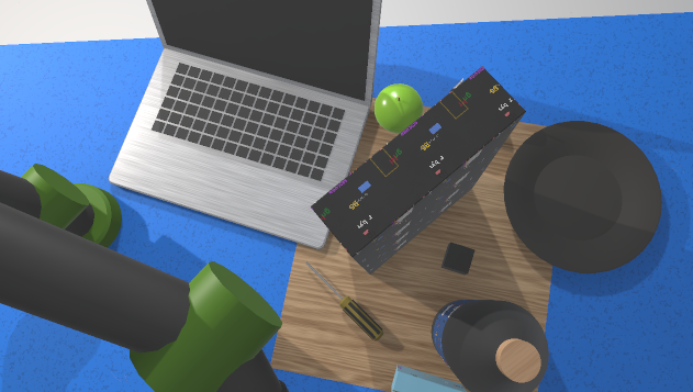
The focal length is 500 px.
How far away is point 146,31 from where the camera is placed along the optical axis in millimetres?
1845

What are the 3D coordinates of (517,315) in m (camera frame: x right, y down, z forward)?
(0.148, 0.104, 0.427)

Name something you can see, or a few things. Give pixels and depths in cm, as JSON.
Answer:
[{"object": "box", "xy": [420, 171], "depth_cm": 40.8}, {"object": "block", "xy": [458, 258], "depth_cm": 65.1}, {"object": "bottle", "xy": [491, 347], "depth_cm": 39.5}, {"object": "screwdriver", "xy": [356, 313], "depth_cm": 66.9}]

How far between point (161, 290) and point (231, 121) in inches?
16.43

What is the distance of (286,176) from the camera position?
723 millimetres

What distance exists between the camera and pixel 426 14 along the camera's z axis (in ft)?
5.77

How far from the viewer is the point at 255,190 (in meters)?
0.72

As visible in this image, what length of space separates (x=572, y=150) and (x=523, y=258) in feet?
0.56

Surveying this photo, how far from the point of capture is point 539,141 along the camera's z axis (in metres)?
0.69

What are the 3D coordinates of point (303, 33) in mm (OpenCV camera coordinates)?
(-55, -212, 659)

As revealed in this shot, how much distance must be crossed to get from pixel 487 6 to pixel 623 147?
122.8cm

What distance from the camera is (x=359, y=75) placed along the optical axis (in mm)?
686

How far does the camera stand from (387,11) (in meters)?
1.77

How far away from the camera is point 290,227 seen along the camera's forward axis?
2.320 ft
